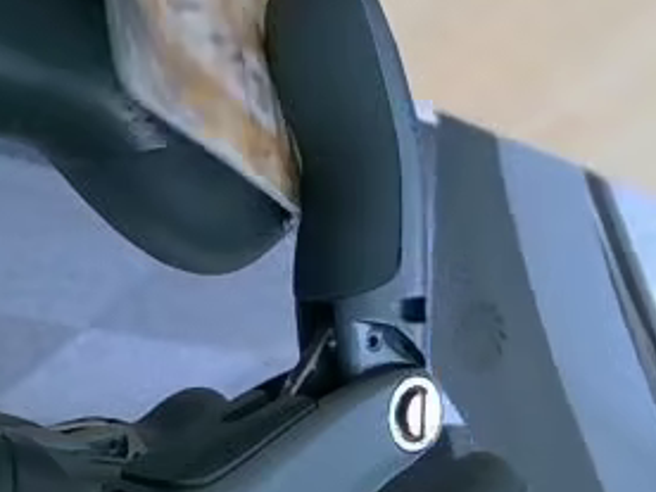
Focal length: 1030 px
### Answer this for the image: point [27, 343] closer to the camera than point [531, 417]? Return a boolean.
False

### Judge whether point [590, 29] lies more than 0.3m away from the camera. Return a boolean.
True

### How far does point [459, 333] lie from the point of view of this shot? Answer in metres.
1.37

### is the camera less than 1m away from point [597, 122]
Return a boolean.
True

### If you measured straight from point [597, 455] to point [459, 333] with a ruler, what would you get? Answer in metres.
0.26

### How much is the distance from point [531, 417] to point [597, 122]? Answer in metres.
0.82

